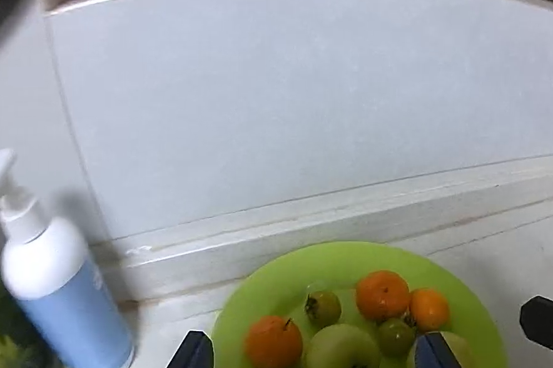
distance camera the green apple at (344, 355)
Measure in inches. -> 9.2
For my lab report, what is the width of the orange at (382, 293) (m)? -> 0.042
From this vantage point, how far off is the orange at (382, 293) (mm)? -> 285
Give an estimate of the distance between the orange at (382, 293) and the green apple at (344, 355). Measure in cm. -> 6.9
